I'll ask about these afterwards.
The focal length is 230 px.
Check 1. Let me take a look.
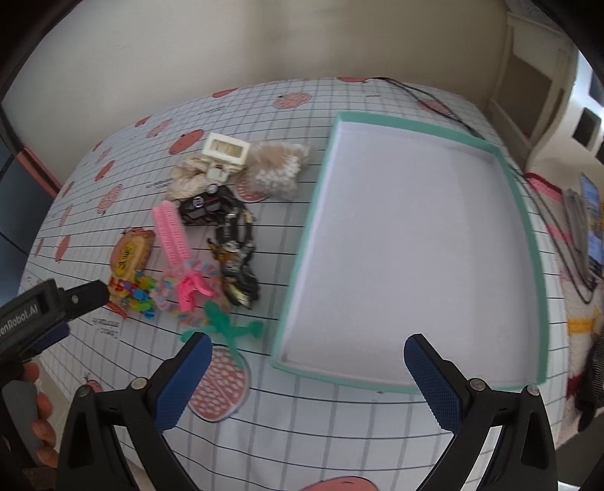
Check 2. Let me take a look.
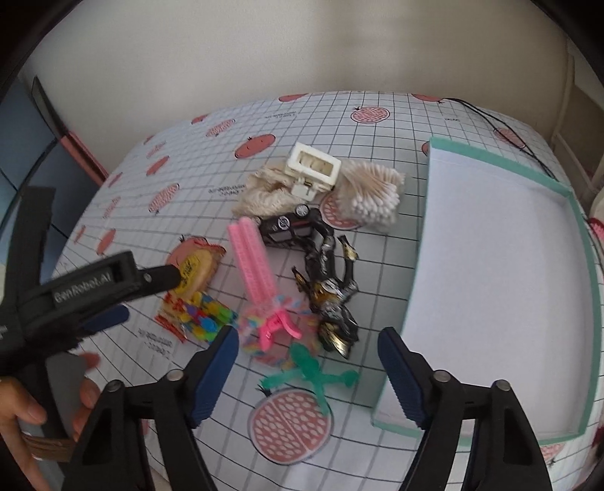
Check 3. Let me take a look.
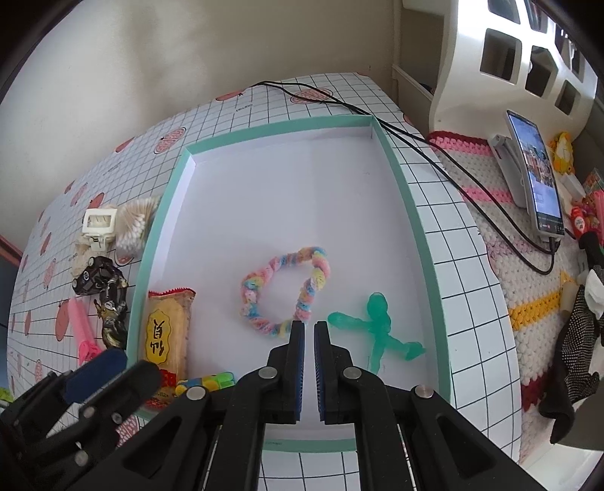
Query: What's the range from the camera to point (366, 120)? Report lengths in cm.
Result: 21.9 centimeters.
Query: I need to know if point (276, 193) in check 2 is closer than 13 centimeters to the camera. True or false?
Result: False.
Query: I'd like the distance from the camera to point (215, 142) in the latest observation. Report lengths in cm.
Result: 23.9 centimeters.
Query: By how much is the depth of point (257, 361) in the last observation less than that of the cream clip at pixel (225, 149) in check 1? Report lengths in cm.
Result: 7.4 centimeters.
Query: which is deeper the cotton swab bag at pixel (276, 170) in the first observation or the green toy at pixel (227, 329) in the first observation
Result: The cotton swab bag.
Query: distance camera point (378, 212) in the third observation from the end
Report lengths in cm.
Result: 21.0 centimeters.
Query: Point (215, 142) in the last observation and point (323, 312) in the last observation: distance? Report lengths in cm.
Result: 23.4 centimeters.
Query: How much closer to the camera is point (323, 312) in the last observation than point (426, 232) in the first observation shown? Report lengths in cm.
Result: 3.2 centimeters.
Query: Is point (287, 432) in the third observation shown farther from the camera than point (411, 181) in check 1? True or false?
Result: False.
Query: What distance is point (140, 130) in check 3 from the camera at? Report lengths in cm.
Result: 42.0 centimeters.
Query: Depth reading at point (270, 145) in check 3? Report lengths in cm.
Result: 24.7 centimeters.
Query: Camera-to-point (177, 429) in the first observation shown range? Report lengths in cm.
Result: 14.7 centimeters.
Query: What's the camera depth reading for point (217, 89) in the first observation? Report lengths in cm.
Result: 45.9 centimeters.
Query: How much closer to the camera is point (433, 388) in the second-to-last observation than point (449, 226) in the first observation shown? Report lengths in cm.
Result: 13.0 centimeters.
